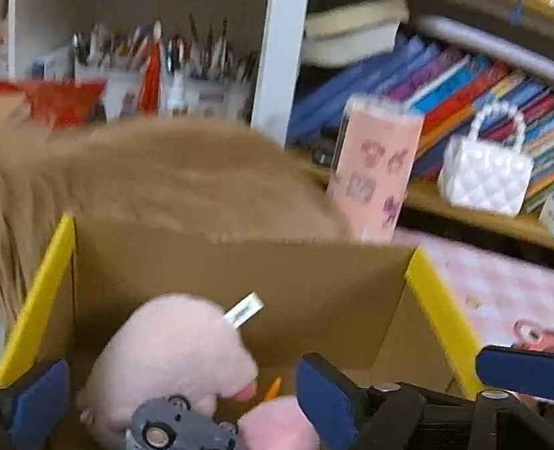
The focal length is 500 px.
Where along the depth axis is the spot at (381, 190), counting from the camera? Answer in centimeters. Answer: 49.7 cm
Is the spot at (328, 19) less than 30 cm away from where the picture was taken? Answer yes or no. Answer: no
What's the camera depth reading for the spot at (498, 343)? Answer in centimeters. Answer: 45.4 cm
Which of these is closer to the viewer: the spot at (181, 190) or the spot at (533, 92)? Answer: the spot at (181, 190)
